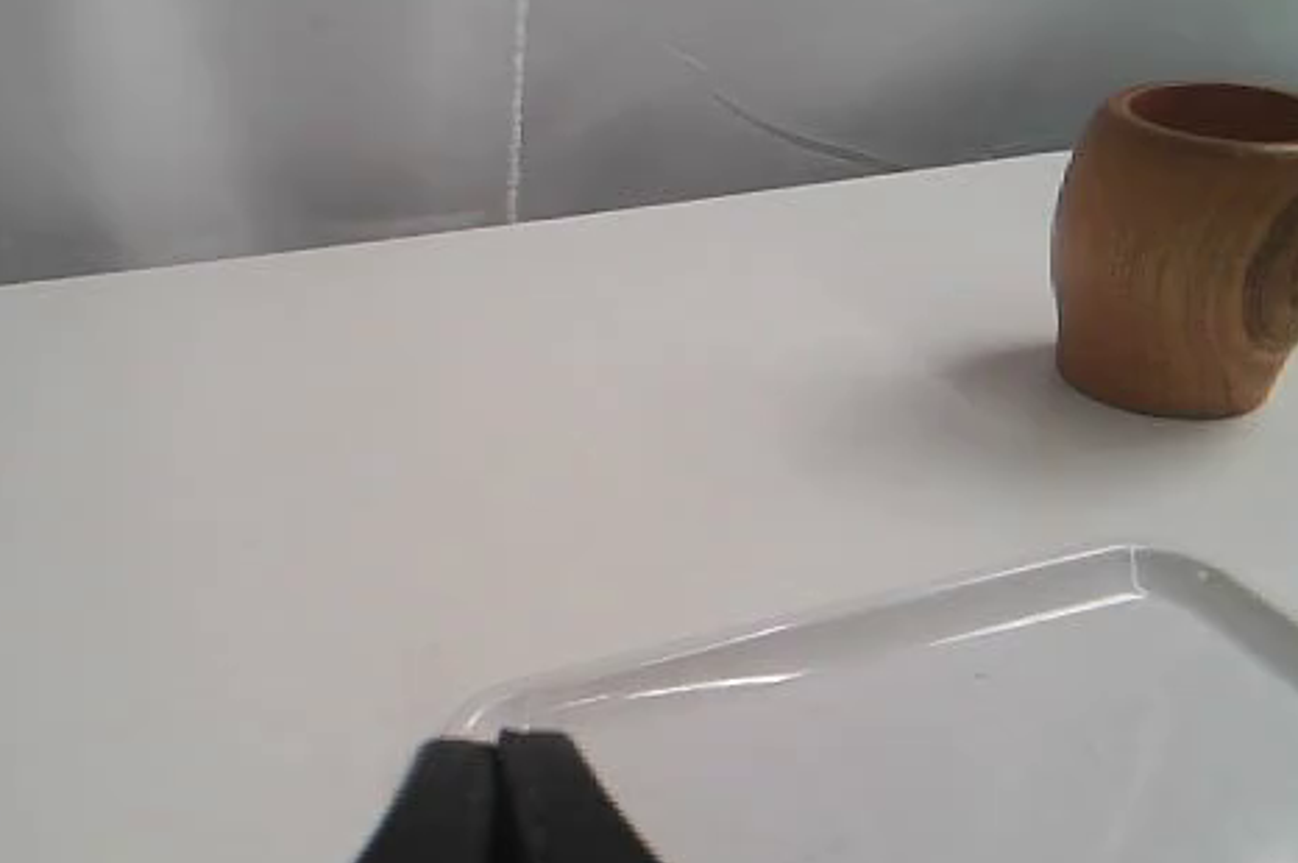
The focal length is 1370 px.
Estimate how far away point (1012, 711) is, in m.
0.364
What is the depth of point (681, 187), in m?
0.732
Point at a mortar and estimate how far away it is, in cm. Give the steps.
Position in the image: (1210, 246)
Endpoints: (1169, 416), (1235, 85)
Span in pixels = √((1235 - 1169)² + (416 - 85)²) = 338 px
True span ≈ 11.5 cm
Distance = focal length · true span / span in pixels = 1370 · 11.5 / 338 = 46.6 cm
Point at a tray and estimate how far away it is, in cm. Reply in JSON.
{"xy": [1043, 842], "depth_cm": 32.7}
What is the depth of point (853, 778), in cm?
34.6
